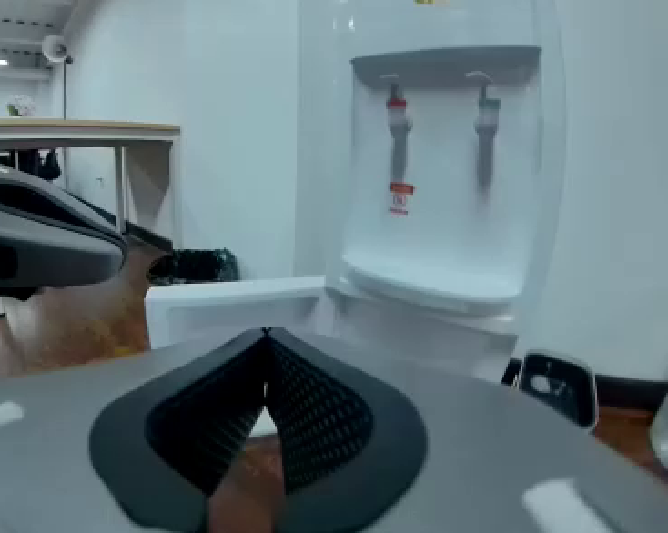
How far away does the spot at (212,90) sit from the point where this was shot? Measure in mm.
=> I'd estimate 635 mm.
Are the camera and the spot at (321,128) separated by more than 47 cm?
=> Yes.
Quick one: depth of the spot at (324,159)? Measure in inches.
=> It's roughly 26.6 in from the lens.
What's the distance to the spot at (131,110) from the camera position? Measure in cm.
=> About 115.0 cm from the camera.
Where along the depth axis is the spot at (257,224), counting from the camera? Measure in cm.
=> About 69.7 cm from the camera.
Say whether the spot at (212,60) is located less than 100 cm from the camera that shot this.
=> Yes.
